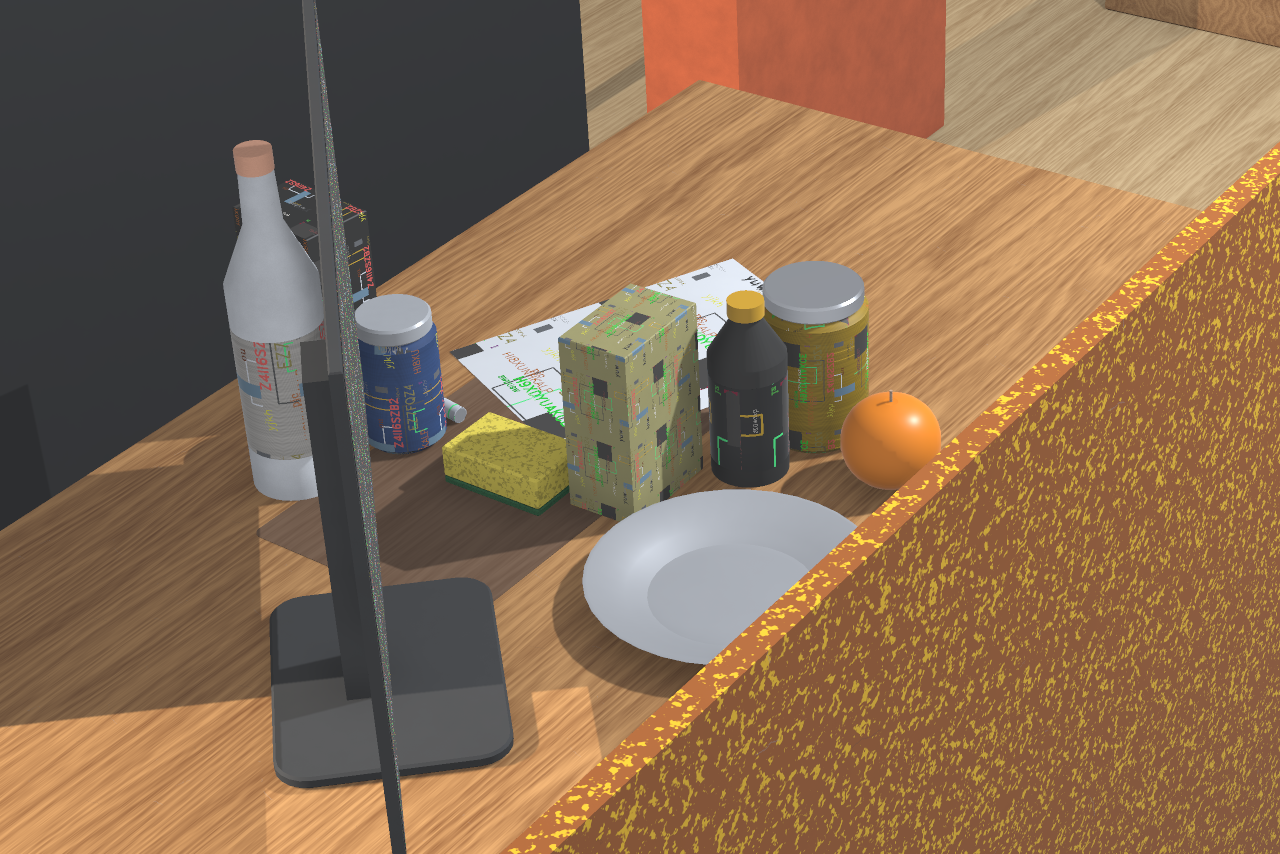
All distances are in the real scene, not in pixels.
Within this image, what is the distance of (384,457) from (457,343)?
0.190m

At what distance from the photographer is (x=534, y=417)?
219.1cm

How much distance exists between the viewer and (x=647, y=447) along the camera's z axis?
6.648ft

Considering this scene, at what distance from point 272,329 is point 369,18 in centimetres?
61.4

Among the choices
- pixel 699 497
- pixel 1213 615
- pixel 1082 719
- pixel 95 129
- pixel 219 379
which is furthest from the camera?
pixel 219 379

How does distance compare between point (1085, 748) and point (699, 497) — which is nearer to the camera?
point (1085, 748)

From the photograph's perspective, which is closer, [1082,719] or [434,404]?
[1082,719]

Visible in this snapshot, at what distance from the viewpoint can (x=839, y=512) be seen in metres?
2.050

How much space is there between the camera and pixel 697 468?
2103mm

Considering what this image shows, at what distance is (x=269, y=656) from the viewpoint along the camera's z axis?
192.7 cm

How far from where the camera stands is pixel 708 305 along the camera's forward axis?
233.7cm

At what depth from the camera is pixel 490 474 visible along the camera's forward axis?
207.5 cm

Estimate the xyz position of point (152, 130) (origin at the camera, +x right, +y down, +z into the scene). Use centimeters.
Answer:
(-44.2, -26.9, 233.3)

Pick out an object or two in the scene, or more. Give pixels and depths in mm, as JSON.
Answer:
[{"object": "jar", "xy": [820, 347], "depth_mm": 2062}, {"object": "plate", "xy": [704, 567], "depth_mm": 1989}]

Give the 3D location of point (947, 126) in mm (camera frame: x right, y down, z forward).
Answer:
(536, -523, 4477)

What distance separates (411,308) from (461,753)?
0.456 meters

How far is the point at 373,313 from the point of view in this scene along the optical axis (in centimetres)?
211.2

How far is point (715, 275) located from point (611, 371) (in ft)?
1.408
